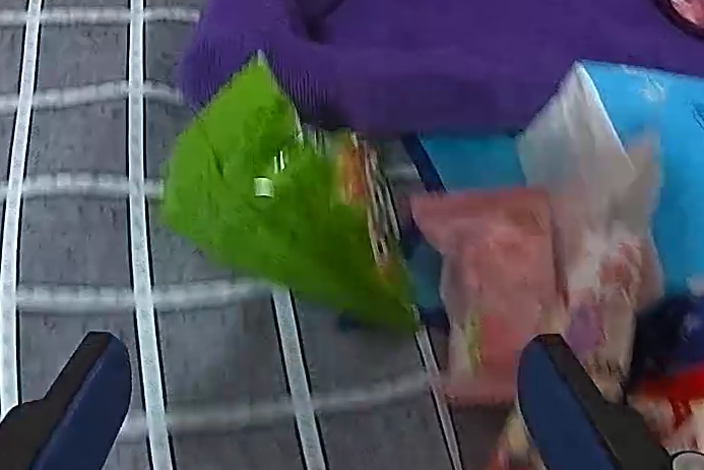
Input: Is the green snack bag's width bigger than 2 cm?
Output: Yes
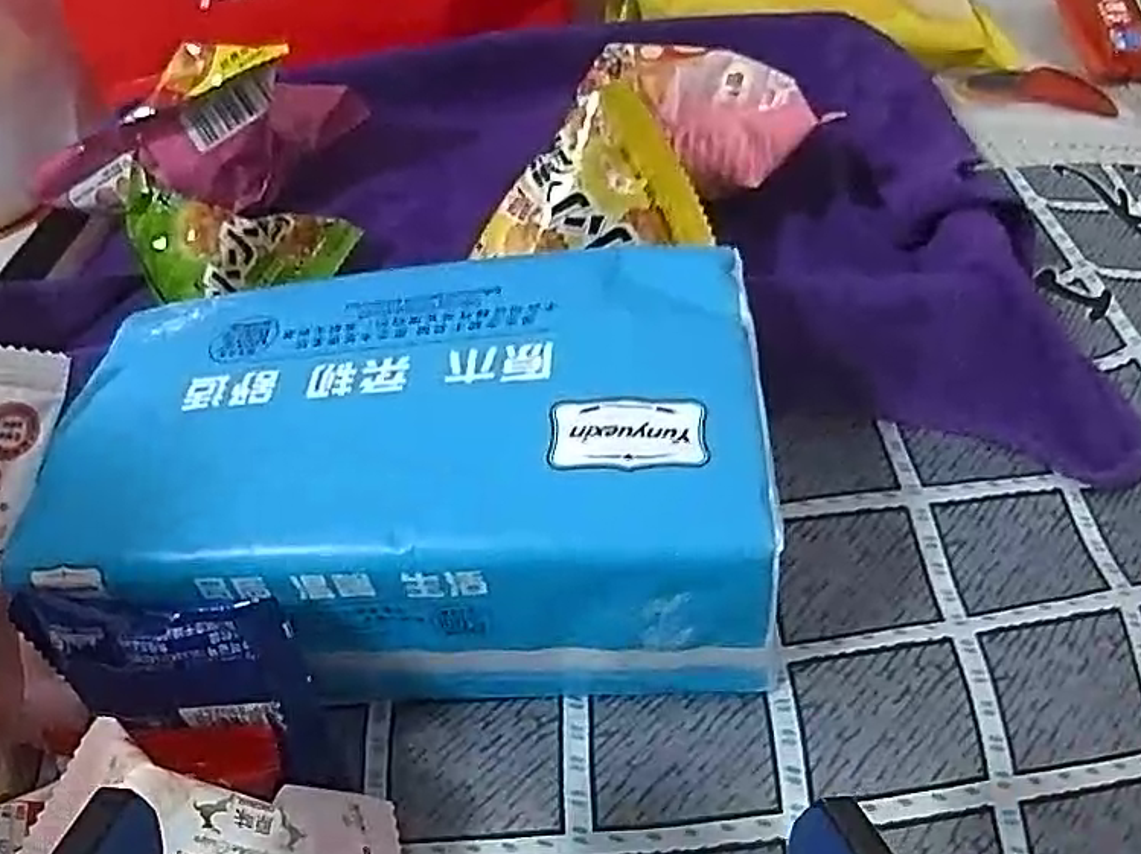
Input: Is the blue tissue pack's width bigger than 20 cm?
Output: No
